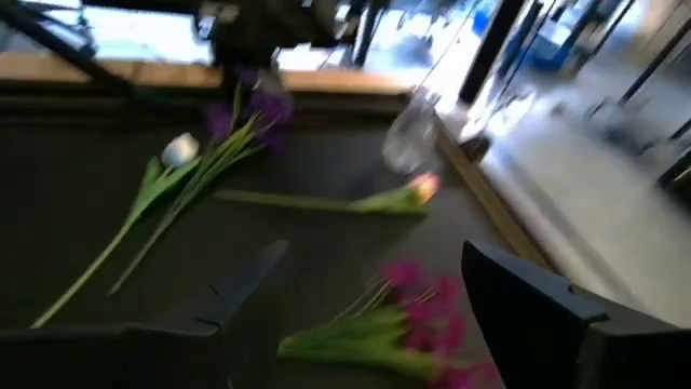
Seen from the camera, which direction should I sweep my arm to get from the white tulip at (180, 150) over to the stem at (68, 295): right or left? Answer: left
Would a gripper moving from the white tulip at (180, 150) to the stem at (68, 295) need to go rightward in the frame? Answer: no
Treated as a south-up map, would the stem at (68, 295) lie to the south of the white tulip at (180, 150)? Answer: no
